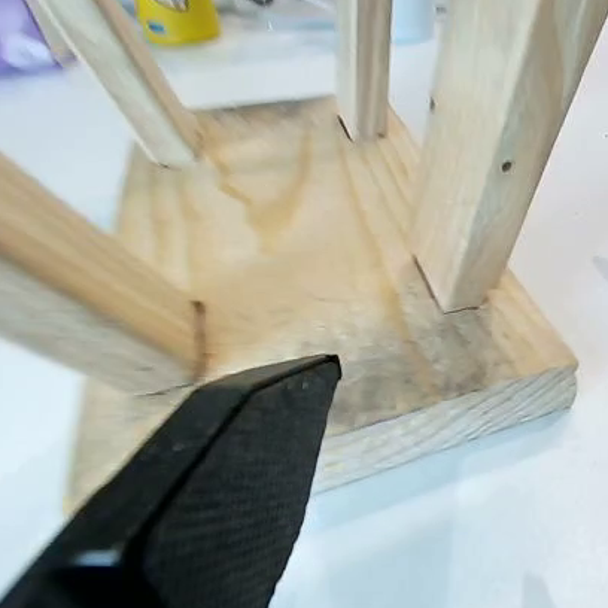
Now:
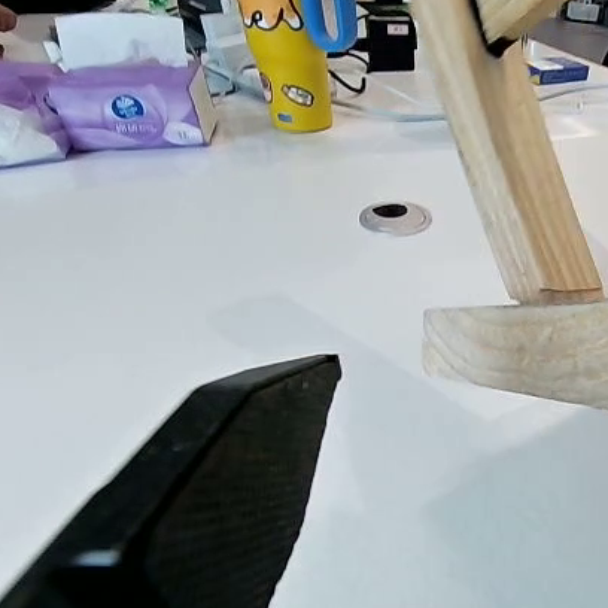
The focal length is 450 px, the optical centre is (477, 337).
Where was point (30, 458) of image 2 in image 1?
out of view
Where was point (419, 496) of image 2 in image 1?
hidden
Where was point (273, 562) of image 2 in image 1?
on the gripper
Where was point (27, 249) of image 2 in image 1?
out of view
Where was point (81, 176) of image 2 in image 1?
out of view
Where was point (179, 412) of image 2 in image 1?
on the gripper
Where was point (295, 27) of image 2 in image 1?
out of view
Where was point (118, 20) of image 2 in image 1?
out of view
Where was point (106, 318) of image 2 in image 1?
out of view
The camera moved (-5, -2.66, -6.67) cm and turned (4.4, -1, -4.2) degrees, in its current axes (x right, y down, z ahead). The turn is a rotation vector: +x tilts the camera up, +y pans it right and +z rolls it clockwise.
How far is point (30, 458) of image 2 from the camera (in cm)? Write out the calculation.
In image 1: out of view, so can't triangulate
Depth ≈ 18.7 cm
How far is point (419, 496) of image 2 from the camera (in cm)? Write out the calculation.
In image 1: hidden, so can't triangulate
Depth ≈ 19.0 cm
